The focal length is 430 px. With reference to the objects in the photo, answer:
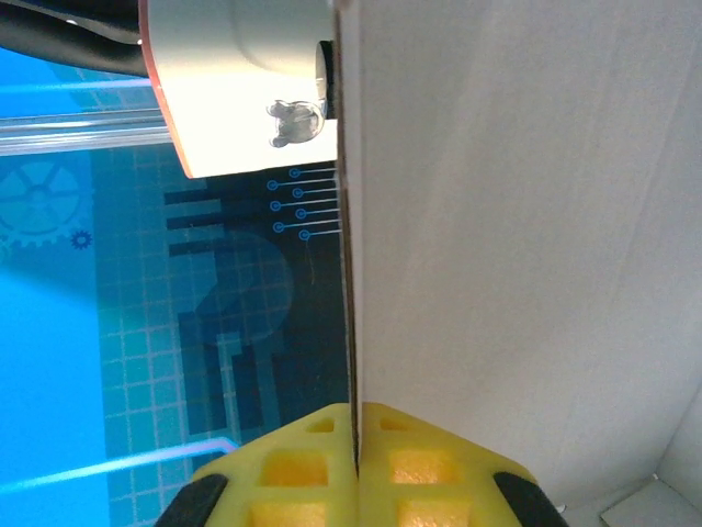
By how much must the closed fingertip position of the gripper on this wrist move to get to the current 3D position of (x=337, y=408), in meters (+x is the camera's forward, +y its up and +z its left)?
(-0.006, 0.006, 0.004)

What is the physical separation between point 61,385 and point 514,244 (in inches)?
27.12

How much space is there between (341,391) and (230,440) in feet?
0.56

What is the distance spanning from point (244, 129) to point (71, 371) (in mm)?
503

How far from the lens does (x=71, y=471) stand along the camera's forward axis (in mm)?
570

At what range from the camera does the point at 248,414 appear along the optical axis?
61.9 centimetres

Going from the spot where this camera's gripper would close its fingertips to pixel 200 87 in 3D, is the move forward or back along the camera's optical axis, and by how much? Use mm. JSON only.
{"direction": "forward", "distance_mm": 164}

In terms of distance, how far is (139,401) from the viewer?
0.60 m

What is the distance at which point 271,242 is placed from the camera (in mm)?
685

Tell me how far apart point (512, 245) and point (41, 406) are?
703 mm

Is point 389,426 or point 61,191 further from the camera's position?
point 61,191

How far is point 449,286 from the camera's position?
0.295ft

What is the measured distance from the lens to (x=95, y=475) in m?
0.57

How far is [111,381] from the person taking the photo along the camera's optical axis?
60.3cm

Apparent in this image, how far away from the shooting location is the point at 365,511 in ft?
0.18

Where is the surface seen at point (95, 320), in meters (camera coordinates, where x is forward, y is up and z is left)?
(0.619, -0.076, 0.373)

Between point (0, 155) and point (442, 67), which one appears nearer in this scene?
point (442, 67)

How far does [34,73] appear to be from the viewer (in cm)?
57.1

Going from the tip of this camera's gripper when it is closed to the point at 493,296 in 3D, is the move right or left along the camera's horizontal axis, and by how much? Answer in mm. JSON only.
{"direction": "right", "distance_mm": 30}

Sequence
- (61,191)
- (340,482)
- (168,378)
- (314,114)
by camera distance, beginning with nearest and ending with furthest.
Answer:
(340,482)
(314,114)
(168,378)
(61,191)

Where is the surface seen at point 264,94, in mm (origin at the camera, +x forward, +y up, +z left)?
(273, 110, 56)

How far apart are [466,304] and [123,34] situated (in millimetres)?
325

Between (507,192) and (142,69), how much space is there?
31.2 cm

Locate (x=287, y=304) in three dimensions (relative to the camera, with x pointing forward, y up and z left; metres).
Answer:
(0.666, -0.057, 0.100)

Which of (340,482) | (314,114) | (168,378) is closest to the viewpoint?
(340,482)

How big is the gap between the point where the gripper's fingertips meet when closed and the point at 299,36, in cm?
24.1
